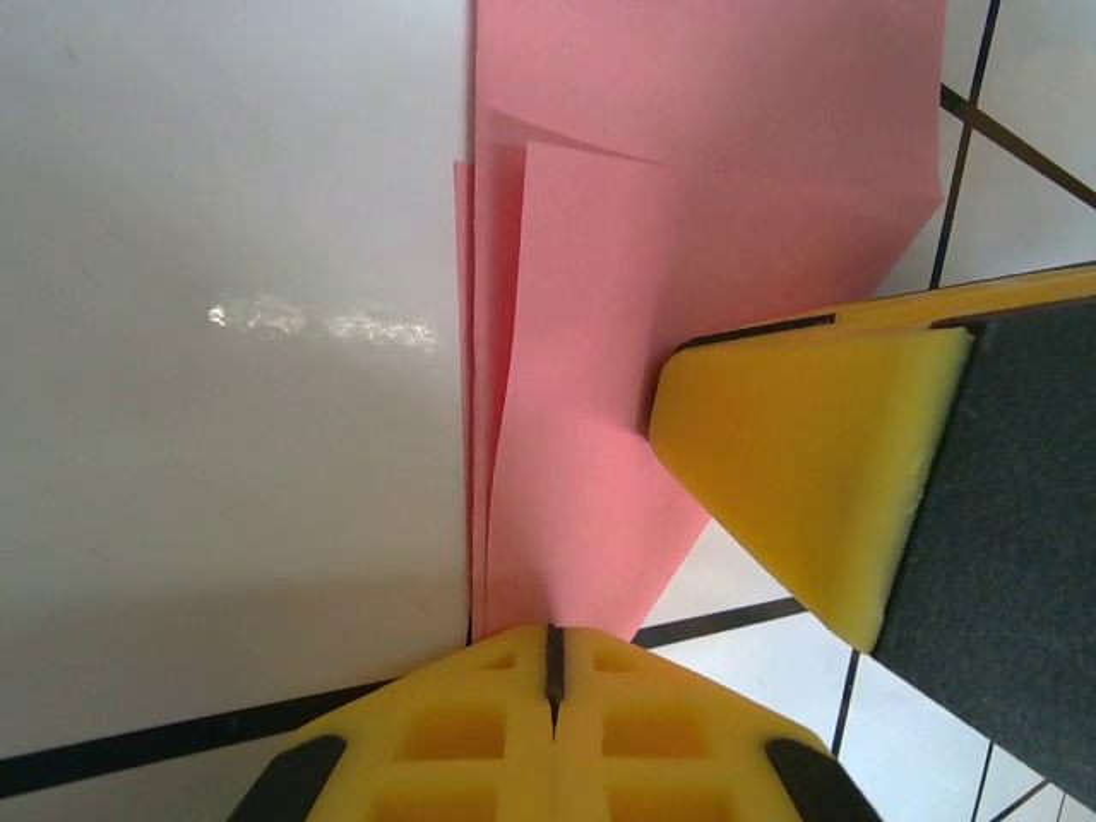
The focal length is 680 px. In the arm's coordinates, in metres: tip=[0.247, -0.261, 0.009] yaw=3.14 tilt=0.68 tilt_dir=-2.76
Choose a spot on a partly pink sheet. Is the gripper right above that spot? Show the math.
Partly pink sheet: at (797, 98)
Where the gripper would land: (544, 653)
Gap right in the image ≈ 0.048 m
Gap up in the image ≈ 0.079 m
Image right, in the arm's axes = (cos(yaw), sin(yaw)) = (cos(3.14), sin(3.14)) = (-1.000, 0.002)
Image up, in the arm's axes = (-sin(yaw), cos(yaw)) = (-0.002, -1.000)
Move = gap right × image right + gap up × image up = 0.048 × (-1.000, 0.002) + 0.079 × (-0.002, -1.000) = (-0.048, -0.079) m
Target = tip + move = (0.247, -0.261) + (-0.048, -0.079) = (0.199, -0.340) m
Length of the move = √((-0.048)² + (-0.079)²) = 0.092 m
Lined up (within 0.02 m)? 0.092 ≥ 0.02, so no
